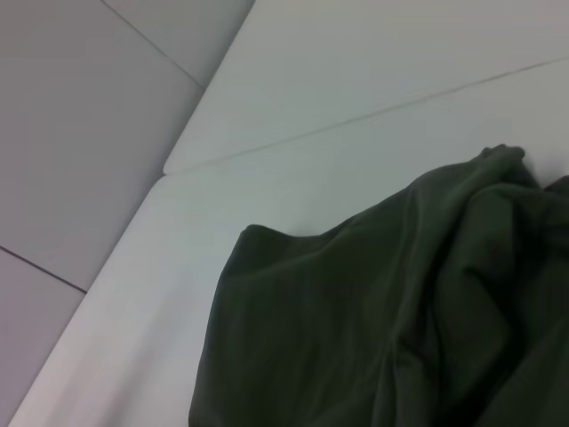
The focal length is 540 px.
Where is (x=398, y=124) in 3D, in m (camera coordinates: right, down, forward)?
(0.090, -0.075, 0.443)

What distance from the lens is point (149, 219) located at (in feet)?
2.500

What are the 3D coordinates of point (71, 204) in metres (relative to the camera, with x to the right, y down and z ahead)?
(-0.312, -0.016, 0.776)

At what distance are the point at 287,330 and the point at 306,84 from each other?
13.25 inches

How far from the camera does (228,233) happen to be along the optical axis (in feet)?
1.845

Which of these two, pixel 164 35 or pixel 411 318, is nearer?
pixel 411 318

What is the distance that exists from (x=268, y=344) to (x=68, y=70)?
1.915ft

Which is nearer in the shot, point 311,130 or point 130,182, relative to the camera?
point 311,130

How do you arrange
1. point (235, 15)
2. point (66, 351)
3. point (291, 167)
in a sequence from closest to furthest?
point (291, 167)
point (66, 351)
point (235, 15)

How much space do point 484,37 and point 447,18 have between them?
0.068 metres

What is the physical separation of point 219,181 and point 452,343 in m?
0.432

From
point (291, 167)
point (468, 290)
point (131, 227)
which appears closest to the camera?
point (468, 290)

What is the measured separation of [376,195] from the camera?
0.411m

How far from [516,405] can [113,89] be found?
29.58 inches

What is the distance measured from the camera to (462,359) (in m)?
0.267

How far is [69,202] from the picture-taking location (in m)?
0.775

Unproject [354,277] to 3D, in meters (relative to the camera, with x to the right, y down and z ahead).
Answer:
(0.045, 0.043, 0.370)

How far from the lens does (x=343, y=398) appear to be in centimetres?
31.8

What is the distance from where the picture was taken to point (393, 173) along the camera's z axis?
41.2cm

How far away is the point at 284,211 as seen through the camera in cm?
50.1

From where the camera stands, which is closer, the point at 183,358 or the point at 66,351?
the point at 183,358

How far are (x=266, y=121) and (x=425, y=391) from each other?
1.465ft

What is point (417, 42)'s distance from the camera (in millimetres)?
495
